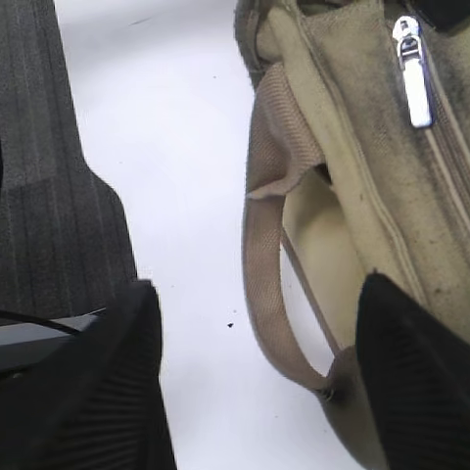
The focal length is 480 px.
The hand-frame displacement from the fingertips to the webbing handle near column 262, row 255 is 0.5 cm right, 7.5 cm down and 16.8 cm forward.
